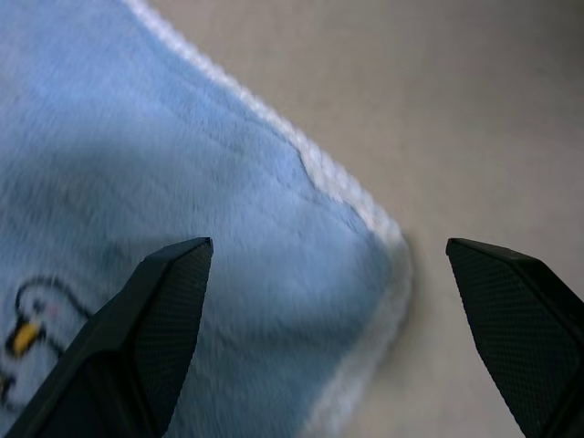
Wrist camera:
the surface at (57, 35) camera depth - 12.5 centimetres
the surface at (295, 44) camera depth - 14.3 centimetres
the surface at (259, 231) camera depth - 11.4 centimetres
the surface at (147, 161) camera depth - 11.4 centimetres
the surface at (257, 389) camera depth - 9.8 centimetres
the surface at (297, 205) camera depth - 11.8 centimetres
